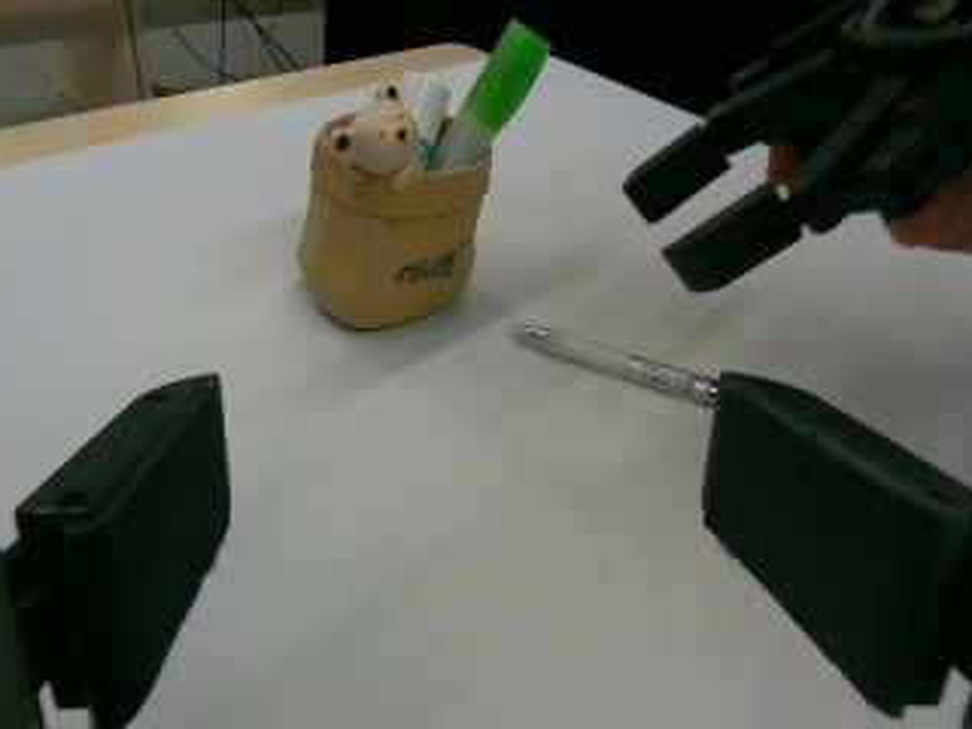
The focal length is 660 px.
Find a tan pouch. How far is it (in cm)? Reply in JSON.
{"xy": [387, 238], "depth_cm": 27.3}
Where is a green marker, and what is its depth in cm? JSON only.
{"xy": [502, 83], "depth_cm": 27.6}
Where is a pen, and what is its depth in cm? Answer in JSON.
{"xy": [654, 375], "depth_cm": 29.5}
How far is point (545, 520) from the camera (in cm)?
24.0
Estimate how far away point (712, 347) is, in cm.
32.9
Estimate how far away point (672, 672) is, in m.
0.203
